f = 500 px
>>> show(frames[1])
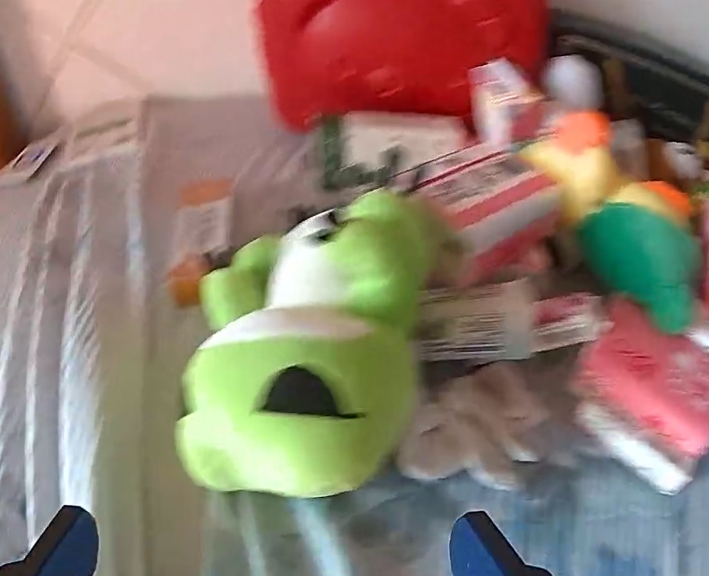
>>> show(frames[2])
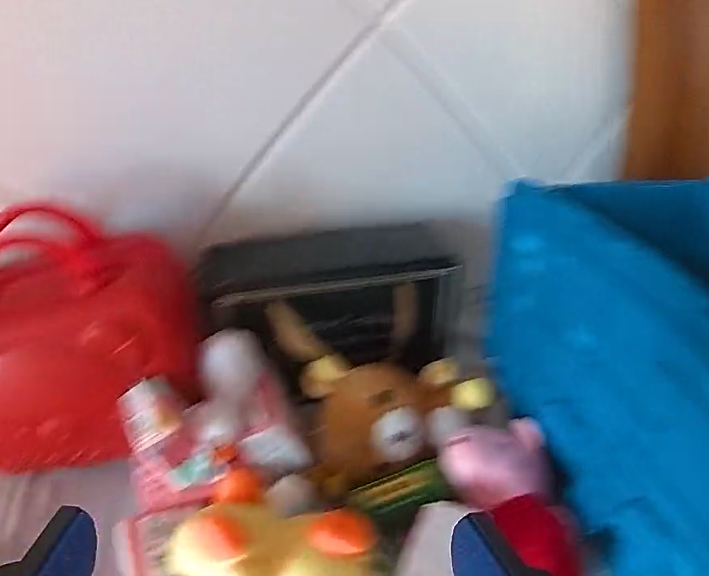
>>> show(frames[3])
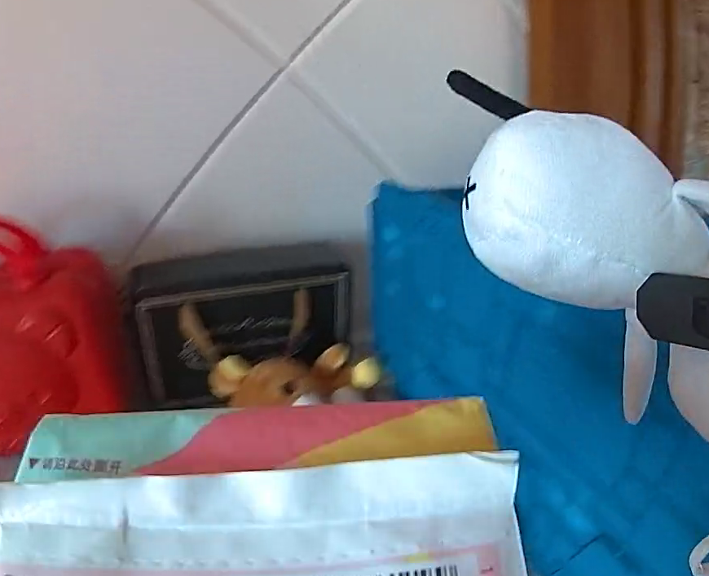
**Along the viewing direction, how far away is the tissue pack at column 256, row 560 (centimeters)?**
~6.4 cm

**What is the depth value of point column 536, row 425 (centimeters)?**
~33.8 cm

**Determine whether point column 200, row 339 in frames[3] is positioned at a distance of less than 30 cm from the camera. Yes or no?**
No

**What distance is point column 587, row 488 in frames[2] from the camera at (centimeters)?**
~36.3 cm

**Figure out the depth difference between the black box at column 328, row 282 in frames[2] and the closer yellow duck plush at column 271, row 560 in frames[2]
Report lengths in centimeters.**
~21.7 cm

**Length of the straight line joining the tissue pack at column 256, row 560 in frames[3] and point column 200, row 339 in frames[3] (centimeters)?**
~54.7 cm

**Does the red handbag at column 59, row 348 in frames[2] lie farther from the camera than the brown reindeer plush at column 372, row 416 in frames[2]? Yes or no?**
No

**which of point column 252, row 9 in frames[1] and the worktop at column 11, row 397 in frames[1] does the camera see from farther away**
Point column 252, row 9 in frames[1]

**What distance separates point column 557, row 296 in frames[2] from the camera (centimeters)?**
~37.6 cm

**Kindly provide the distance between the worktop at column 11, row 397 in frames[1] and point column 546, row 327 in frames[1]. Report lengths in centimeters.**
~39.8 cm

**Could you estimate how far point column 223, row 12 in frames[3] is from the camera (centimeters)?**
~59.6 cm

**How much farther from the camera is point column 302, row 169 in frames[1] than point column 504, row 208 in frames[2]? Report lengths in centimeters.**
9.9 cm

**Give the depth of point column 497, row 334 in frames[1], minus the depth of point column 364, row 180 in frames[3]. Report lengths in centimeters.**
-47.3 cm

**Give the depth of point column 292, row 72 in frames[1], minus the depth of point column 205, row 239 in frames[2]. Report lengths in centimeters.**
-10.7 cm

